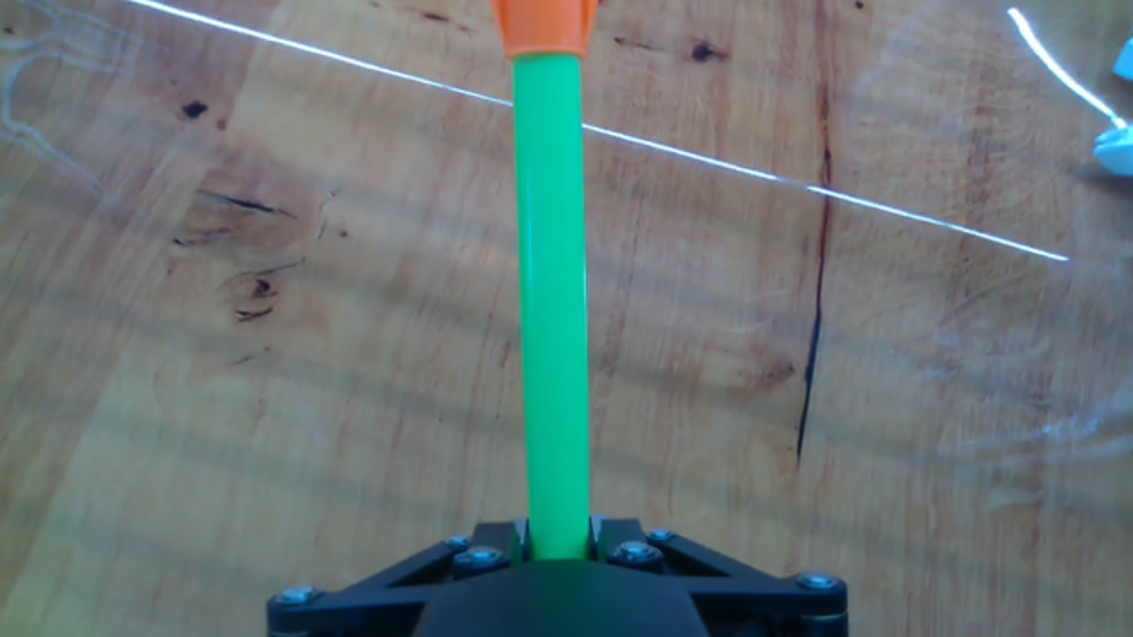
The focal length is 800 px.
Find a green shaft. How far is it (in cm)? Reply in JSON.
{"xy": [549, 73], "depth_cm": 13.9}
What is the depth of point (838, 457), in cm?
33.0
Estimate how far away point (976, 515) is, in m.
0.328
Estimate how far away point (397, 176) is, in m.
0.351
